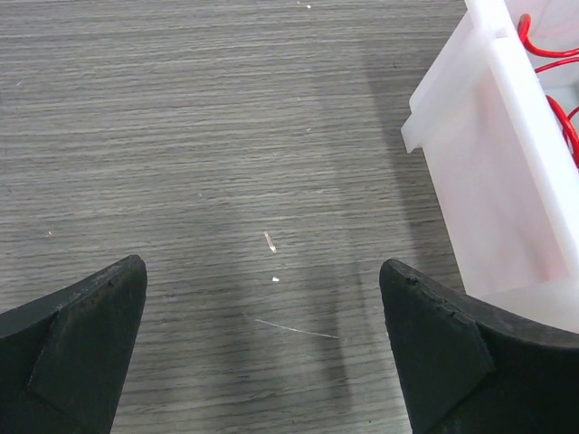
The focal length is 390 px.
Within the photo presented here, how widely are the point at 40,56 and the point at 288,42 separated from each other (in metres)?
0.14

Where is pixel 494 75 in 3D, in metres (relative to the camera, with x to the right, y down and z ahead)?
(0.068, -0.047, 0.132)

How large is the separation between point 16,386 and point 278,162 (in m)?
0.15

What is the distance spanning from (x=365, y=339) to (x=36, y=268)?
0.490ft

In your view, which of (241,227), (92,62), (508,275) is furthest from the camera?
(92,62)

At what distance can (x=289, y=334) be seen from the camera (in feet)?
0.56

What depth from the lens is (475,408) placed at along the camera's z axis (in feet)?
0.27

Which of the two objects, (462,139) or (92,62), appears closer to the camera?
(462,139)

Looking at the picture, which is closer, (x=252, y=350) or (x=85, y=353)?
(x=85, y=353)

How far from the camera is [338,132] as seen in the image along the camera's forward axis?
0.672ft

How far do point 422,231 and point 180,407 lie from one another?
5.26 inches

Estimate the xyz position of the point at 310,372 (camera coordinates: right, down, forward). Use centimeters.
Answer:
(0.9, 6.6, 16.5)

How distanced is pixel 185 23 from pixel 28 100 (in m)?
0.09

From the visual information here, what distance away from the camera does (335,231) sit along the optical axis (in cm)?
18.7

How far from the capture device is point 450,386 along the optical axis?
0.309 ft

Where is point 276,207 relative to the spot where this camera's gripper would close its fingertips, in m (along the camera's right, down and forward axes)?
(0.004, -0.023, 0.039)

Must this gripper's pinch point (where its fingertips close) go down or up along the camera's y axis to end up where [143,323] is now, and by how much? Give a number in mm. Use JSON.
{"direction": "down", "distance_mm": 27}

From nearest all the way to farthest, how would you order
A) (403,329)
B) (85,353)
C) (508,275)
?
1. (85,353)
2. (403,329)
3. (508,275)

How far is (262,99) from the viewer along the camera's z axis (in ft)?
0.68

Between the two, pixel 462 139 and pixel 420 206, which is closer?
pixel 462 139

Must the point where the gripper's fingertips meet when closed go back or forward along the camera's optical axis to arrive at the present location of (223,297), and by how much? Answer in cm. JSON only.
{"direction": "forward", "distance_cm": 2.3}

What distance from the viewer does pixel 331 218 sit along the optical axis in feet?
0.62

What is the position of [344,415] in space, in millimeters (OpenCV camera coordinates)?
(22, 82, 161)

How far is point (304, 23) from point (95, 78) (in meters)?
0.12

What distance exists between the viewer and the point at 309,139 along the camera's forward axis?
0.20 m

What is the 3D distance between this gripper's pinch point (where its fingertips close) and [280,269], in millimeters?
30

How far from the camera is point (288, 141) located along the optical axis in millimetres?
200
